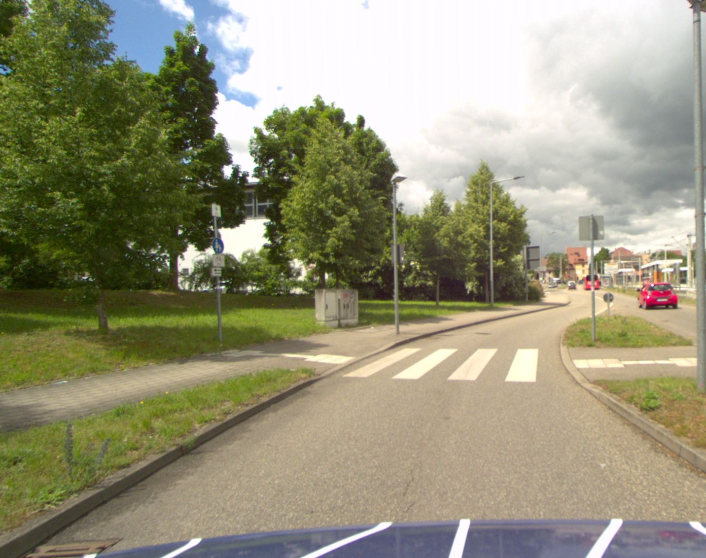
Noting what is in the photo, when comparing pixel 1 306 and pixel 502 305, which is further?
pixel 502 305

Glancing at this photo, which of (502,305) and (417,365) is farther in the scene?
(502,305)

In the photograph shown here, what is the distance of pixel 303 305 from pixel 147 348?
1334cm

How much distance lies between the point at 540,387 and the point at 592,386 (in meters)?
0.85

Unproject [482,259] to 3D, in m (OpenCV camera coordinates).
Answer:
(9.10, -1.43, 30.07)

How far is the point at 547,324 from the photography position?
17.9 meters

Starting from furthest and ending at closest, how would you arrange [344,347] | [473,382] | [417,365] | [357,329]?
[357,329]
[344,347]
[417,365]
[473,382]

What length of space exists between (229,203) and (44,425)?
1790 centimetres

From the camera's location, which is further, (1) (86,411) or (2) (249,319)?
(2) (249,319)

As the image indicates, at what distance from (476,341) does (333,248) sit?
6.82m

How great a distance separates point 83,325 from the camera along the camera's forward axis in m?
15.6

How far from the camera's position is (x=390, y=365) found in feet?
33.2

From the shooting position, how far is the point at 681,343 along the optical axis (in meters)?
9.26

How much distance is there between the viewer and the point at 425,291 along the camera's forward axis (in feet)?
113

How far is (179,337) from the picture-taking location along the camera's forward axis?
505 inches

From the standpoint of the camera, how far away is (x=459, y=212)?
26640 mm

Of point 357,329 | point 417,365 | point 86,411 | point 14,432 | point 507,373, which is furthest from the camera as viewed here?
point 357,329

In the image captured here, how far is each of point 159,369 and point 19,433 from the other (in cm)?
396

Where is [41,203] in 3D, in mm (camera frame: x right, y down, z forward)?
(-5313, -1327, 9794)

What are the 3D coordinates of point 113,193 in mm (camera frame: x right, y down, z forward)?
(-4654, -1720, 10861)

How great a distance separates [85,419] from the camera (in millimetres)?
6725

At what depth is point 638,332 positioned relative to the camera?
447 inches

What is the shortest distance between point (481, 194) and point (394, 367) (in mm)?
25366
